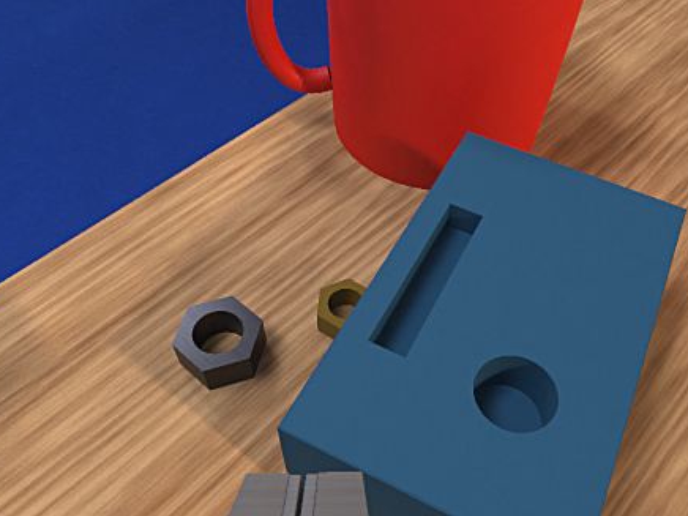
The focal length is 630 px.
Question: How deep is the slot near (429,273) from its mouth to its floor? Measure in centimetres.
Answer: Approx. 1.0 cm

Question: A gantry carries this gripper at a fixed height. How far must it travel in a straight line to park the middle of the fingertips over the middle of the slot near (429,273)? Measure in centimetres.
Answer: Approx. 8.2 cm

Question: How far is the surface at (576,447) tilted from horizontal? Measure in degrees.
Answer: Approx. 0°

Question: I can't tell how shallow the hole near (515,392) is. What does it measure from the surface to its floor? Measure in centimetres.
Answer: Approx. 1.6 cm

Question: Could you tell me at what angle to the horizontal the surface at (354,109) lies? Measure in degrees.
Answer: Approx. 88°

